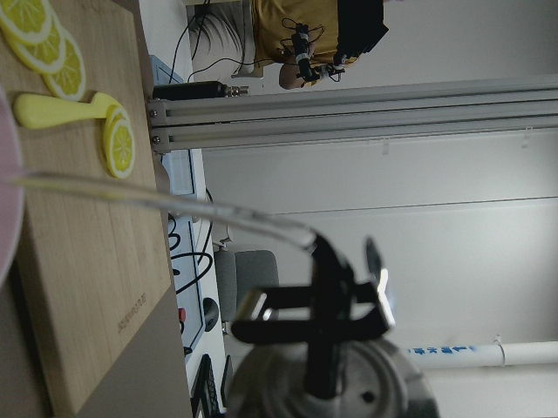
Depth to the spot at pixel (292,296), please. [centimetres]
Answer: 24.3 cm
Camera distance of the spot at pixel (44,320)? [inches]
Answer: 10.9 in
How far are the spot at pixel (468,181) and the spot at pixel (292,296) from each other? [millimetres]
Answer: 2477 mm
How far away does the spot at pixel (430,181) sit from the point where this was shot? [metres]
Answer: 2.440 m
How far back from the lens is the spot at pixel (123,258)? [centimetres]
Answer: 39.3 cm
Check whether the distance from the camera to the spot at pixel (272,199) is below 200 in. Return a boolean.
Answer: True
